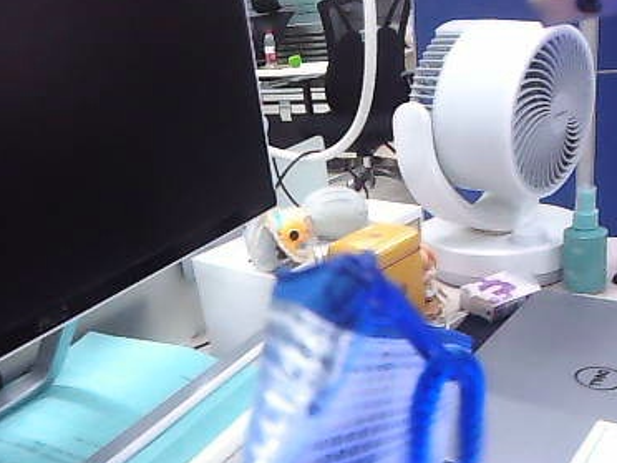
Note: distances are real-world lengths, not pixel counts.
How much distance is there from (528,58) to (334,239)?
268 mm

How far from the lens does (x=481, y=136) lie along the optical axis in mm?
800

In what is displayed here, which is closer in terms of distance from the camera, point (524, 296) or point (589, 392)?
point (589, 392)

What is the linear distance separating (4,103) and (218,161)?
0.655 feet

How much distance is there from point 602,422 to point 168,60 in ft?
1.40

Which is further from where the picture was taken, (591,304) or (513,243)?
(513,243)

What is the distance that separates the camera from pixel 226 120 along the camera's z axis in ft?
2.04

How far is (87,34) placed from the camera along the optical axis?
1.622ft

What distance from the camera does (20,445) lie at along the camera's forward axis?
506mm

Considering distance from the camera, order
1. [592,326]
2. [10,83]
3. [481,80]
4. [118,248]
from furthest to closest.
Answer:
[481,80] > [592,326] > [118,248] > [10,83]

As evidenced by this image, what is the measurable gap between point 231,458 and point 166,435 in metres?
0.06

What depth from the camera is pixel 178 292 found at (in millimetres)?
844

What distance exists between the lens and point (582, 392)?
62.1cm

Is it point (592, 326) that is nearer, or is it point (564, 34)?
point (592, 326)

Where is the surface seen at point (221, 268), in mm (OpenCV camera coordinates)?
(-85, 36, 732)

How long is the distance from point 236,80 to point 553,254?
0.44m

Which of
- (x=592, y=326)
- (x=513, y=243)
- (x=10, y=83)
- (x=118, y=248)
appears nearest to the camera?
(x=10, y=83)

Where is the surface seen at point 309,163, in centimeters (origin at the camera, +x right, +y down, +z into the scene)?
(0.1, -8.1, 90.4)

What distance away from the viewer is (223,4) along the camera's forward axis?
602mm

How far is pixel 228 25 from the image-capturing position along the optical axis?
2.003 feet

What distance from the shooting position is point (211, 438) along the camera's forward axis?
20.89 inches

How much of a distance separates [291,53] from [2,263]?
400.8 centimetres

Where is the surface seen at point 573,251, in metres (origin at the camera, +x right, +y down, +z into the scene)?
(0.294, 0.022, 0.831)
